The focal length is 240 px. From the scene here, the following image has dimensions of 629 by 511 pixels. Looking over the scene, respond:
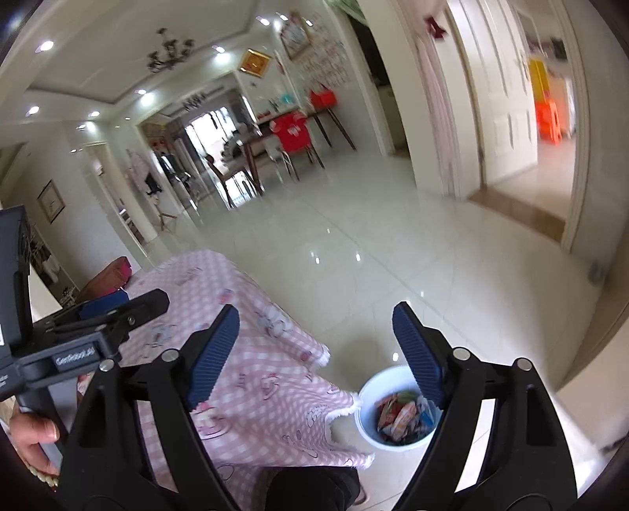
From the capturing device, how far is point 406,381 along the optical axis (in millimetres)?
613

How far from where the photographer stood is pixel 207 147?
170.41 inches

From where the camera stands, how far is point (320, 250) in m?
1.561

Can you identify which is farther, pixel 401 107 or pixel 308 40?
pixel 308 40

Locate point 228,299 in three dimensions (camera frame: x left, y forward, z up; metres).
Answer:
(0.134, 0.349, -0.086)

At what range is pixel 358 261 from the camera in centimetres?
134.3

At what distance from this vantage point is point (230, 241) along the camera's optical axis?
7.168 feet

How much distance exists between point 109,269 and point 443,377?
346.1 centimetres

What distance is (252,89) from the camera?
12.114ft

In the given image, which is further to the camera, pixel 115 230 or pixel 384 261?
pixel 115 230

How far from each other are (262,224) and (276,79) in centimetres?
324.8

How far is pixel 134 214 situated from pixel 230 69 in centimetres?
305.0

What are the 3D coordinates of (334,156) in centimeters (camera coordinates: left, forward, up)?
(-24.6, 316.0, 118.1)

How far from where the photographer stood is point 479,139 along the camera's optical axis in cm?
126.9

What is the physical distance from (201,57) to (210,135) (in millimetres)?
1683

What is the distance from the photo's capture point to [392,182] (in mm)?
1964

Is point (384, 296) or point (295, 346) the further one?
point (384, 296)

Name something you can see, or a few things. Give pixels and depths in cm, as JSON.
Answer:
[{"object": "bin", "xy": [401, 419], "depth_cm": 58.4}]
